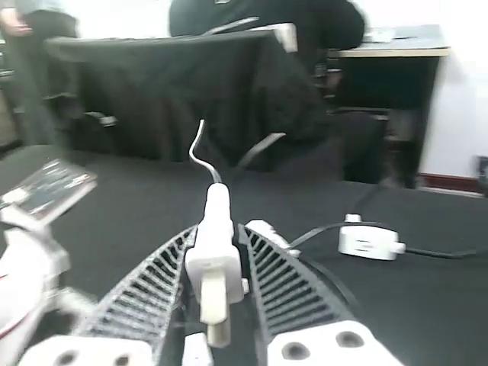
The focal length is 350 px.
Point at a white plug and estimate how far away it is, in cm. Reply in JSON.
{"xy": [368, 242], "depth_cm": 35.4}
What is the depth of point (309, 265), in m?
0.355
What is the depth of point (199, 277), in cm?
11.1
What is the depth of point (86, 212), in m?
0.475
